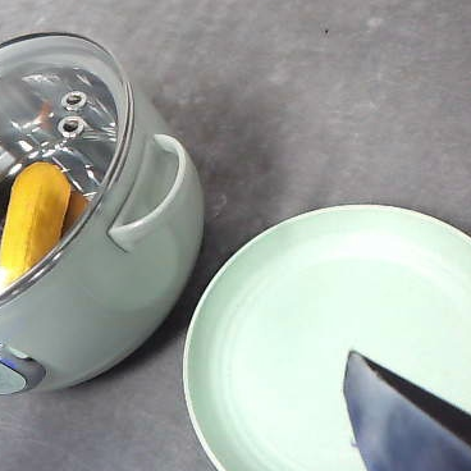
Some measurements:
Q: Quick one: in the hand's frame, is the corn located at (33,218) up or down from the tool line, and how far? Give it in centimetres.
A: It's 5.5 cm down.
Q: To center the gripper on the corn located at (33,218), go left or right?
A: The corn located at (33,218)? left.
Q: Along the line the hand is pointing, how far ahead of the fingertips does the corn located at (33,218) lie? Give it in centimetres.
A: About 28.5 cm, forward only.
